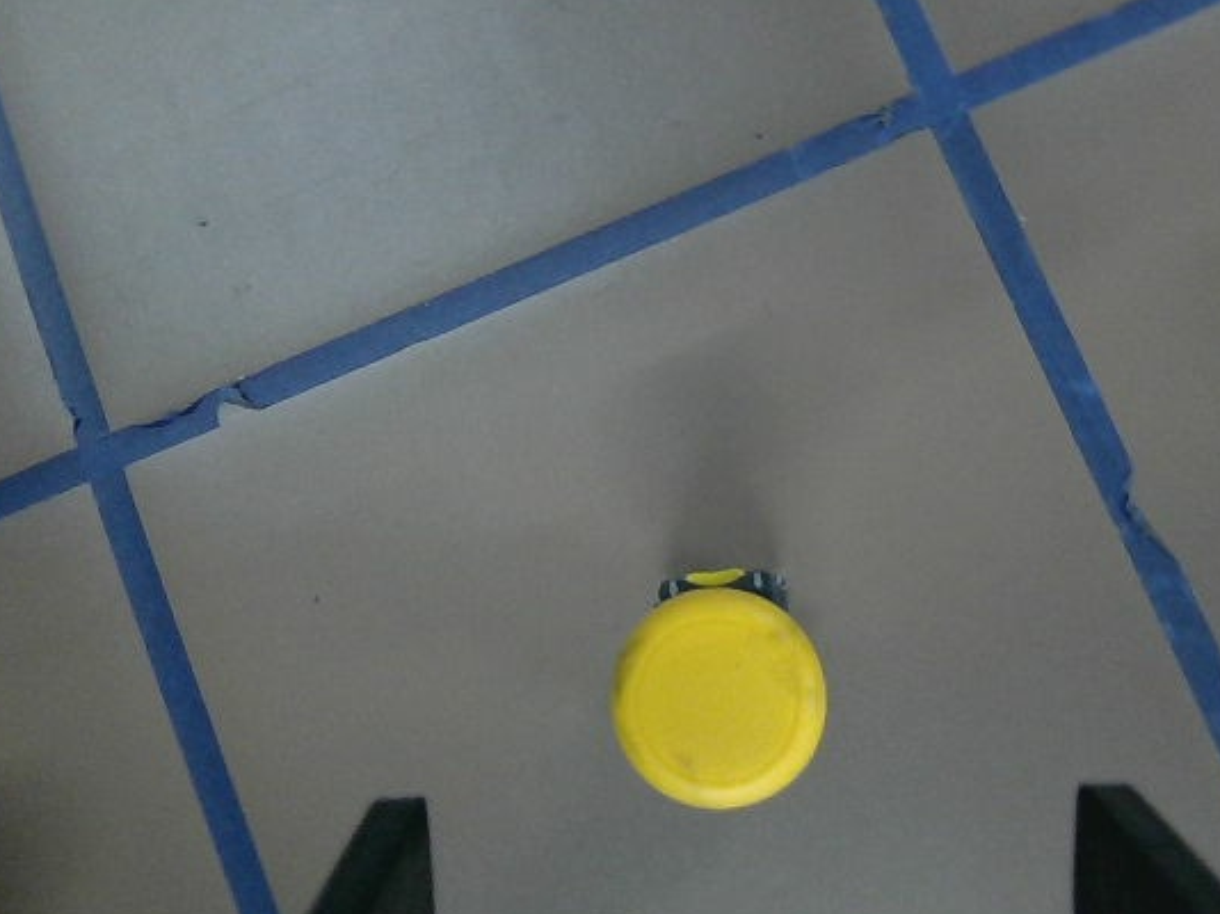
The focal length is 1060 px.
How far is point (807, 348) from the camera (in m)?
0.266
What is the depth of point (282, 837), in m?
0.270
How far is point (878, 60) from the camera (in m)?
0.271
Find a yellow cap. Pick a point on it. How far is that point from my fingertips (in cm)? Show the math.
Where the fingertips would meet: at (747, 824), depth ~ 16.0 cm
Yellow cap: at (720, 679), depth ~ 19.2 cm
Forward = object depth - fingertip depth = 19.2 - 16.0 = 3.2 cm
Right of the fingertips ~ -0.3 cm
Down from the fingertips ~ -1.4 cm
Straight-line distance = sqrt(forward**2 + right**2 + down**2) = sqrt(3.2**2 + (-0.3)**2 + (-1.4)**2) = 3.5 cm
